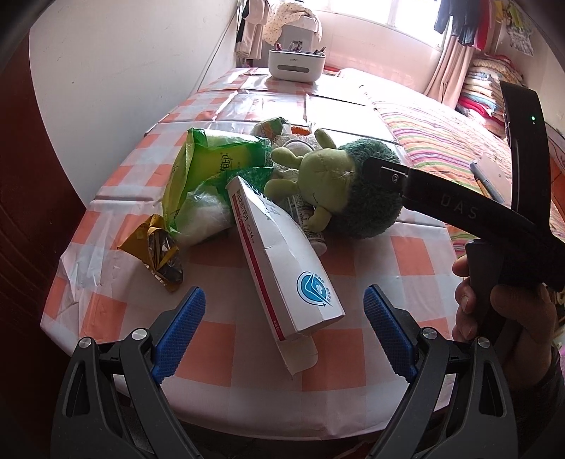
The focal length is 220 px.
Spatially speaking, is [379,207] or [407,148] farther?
[407,148]

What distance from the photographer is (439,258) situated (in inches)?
9.14

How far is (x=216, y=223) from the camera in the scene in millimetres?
188

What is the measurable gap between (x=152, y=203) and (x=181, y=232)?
11.5 cm

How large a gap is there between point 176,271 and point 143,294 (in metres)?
0.046

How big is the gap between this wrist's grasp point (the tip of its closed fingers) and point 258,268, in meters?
0.020

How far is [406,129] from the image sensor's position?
1.674ft

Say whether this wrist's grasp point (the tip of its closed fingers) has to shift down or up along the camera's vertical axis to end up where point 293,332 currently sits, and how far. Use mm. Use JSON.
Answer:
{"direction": "down", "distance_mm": 20}

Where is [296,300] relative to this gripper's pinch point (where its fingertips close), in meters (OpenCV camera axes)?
(0.007, 0.004, -0.012)

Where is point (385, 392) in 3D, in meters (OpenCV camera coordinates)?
(0.090, 0.141, 0.138)

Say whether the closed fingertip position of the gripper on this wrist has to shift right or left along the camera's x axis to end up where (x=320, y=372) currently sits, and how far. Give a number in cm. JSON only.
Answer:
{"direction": "right", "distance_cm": 3.1}

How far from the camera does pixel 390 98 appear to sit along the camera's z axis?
709mm

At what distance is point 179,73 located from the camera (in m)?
0.642

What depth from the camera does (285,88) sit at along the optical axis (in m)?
0.580

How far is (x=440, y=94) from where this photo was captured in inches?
68.08

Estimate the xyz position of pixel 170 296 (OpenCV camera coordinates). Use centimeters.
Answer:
(-10.6, 6.0, 17.8)

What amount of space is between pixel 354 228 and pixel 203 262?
0.487 feet

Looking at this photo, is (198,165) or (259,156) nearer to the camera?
(198,165)

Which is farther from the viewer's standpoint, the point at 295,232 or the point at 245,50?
the point at 245,50

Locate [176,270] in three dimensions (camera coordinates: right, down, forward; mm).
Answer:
(-98, 35, 179)

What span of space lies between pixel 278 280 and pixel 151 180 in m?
0.264

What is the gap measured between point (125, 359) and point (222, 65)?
1488 mm

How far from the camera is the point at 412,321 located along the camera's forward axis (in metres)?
0.077

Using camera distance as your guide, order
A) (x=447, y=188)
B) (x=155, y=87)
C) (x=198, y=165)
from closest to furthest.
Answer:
(x=447, y=188) < (x=198, y=165) < (x=155, y=87)

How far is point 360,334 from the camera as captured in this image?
0.173 m

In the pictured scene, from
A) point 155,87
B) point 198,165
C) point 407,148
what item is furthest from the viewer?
point 155,87

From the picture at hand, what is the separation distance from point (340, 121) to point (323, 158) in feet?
1.114
